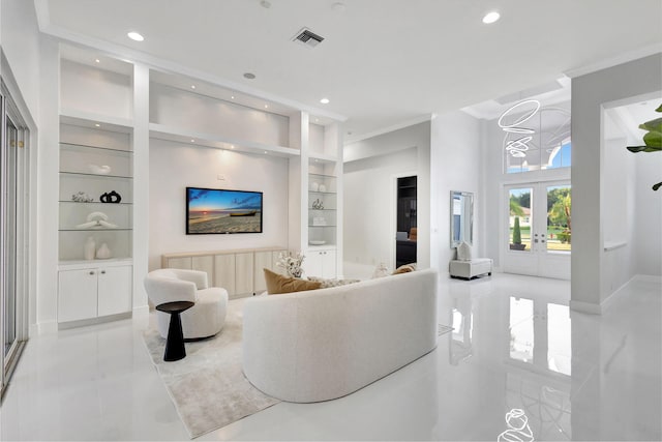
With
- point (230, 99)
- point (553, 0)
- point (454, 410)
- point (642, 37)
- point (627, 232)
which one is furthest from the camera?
point (627, 232)

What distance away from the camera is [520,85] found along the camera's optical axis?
508 centimetres

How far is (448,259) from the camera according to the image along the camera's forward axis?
7.19 m

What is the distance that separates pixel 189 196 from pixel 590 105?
20.3 feet

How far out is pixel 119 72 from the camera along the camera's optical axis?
14.3ft

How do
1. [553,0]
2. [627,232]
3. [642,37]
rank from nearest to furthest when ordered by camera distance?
[553,0] → [642,37] → [627,232]

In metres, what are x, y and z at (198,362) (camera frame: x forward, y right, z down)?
(2.83, -1.22, 1.30)

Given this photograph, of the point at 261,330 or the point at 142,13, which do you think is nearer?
the point at 261,330

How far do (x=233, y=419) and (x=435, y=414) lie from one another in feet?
4.47

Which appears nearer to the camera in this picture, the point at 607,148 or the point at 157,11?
the point at 157,11

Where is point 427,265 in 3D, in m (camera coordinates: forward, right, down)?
(6.63, 2.08, 0.96)

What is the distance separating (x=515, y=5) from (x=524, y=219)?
584 centimetres

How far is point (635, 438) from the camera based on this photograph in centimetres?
189

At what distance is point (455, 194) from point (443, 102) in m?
2.38

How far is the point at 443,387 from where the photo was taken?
2.46m

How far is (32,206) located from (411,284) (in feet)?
14.0

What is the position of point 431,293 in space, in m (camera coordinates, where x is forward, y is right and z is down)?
(3.13, 1.02, 0.73)

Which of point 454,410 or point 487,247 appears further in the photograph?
point 487,247

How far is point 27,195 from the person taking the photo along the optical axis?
3455 mm

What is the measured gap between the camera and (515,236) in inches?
309

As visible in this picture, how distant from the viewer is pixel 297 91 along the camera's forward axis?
535 cm

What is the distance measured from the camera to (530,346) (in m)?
3.31

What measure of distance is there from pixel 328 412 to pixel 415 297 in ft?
4.21
